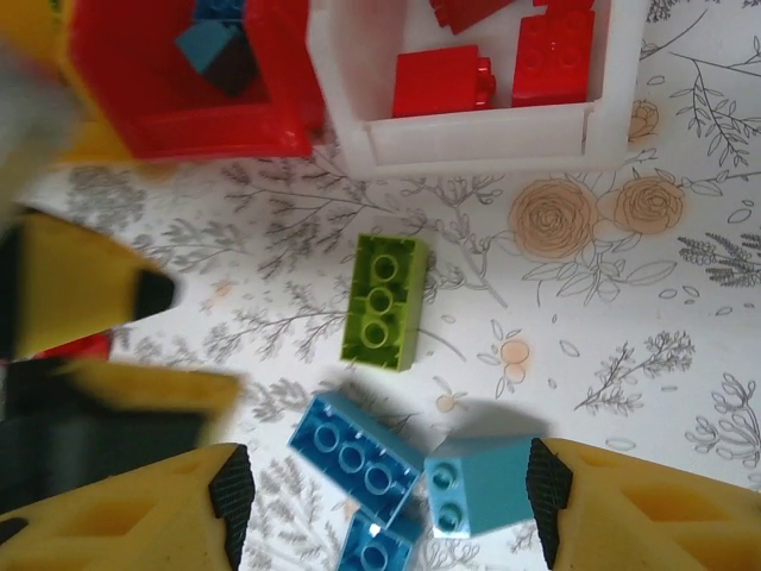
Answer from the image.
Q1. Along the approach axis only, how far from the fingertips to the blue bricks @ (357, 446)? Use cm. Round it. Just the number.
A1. 10

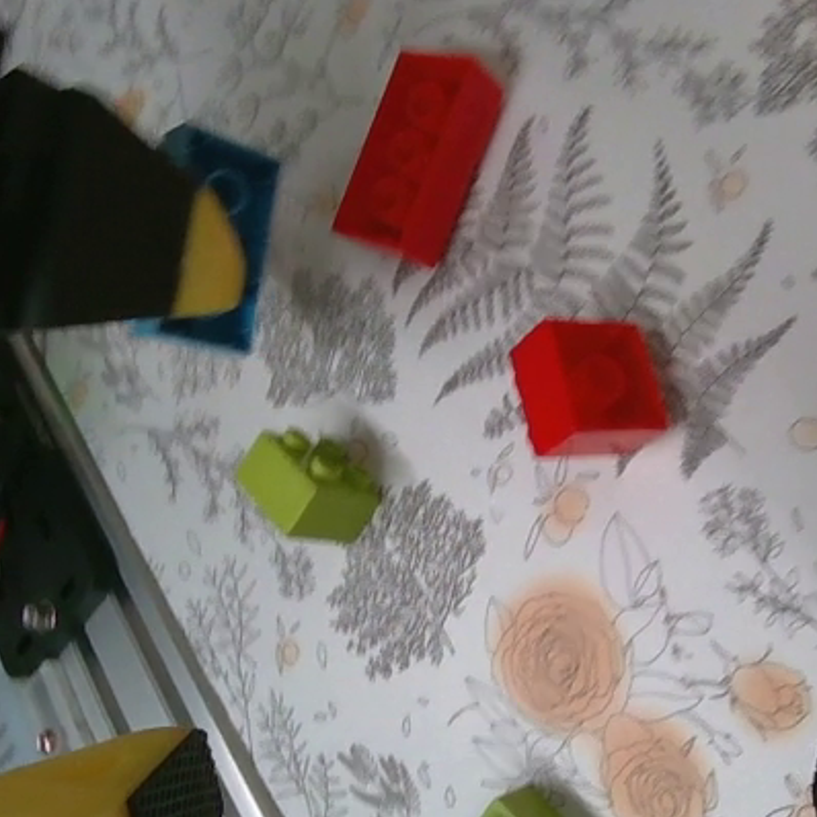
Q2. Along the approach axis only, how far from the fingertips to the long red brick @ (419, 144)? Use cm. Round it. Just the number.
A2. 20

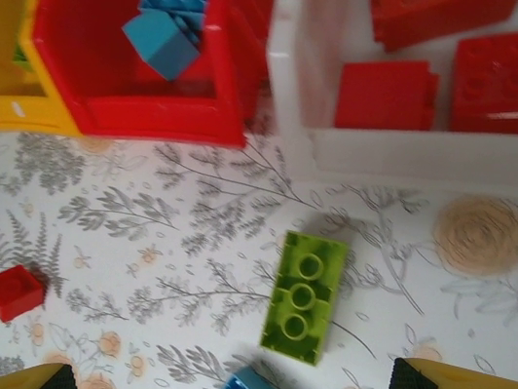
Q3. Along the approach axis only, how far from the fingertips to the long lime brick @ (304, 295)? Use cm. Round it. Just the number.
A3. 10

